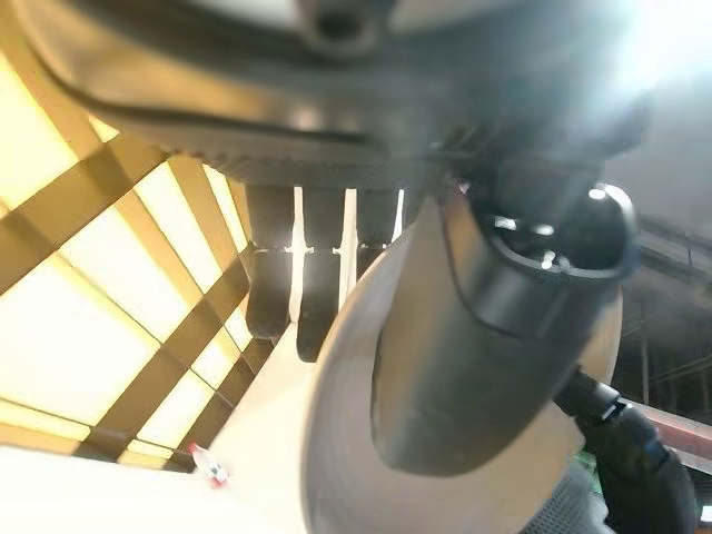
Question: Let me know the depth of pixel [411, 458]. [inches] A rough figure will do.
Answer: 4in

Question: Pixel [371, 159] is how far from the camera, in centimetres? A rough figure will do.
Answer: 7cm

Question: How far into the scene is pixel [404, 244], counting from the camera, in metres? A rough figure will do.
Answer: 0.09m

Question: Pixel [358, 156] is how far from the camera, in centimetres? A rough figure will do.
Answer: 7cm

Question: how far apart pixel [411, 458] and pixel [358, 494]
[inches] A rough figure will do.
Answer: 2in

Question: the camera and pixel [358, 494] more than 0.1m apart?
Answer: Yes

